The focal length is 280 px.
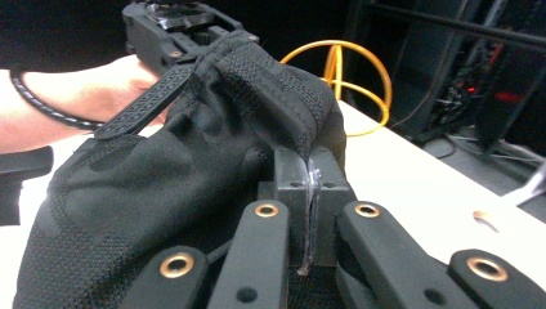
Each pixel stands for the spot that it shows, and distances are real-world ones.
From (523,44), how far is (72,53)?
4.889 feet

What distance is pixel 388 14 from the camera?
137.5 cm

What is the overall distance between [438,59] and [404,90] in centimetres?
25.0

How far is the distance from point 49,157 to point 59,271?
54.0 centimetres

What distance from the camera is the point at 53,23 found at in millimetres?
838

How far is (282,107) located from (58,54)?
1.08 meters

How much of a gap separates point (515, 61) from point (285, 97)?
210.6cm

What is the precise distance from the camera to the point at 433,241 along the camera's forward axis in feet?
1.39

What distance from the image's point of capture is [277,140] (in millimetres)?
119

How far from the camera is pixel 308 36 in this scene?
4.912 ft

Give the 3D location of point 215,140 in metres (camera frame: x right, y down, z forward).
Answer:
(-0.024, -0.005, 0.117)

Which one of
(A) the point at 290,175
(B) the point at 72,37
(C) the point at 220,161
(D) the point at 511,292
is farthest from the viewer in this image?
(B) the point at 72,37

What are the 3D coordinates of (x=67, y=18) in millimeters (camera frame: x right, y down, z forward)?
(-626, -414, 849)

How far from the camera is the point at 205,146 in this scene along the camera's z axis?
114 mm

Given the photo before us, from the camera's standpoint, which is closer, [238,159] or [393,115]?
[238,159]

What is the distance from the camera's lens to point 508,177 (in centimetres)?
164.7

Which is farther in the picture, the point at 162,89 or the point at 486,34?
the point at 486,34

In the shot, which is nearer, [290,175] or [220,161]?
[290,175]

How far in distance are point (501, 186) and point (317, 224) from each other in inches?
77.64

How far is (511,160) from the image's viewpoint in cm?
179.7

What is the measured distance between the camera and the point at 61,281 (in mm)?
80

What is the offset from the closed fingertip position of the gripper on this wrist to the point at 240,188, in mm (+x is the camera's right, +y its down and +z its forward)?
(-22, 8, 3)

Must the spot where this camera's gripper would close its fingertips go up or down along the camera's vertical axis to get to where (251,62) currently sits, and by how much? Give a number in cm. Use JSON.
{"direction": "up", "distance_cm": 4.8}

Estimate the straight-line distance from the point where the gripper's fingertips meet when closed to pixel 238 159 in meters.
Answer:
0.02

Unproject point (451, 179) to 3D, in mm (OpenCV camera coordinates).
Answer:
(357, 51, 555)

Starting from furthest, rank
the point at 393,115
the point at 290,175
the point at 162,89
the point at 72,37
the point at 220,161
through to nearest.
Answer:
the point at 393,115
the point at 72,37
the point at 162,89
the point at 220,161
the point at 290,175

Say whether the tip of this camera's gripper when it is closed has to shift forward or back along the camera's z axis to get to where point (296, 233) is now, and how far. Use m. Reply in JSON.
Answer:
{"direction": "back", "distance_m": 0.029}
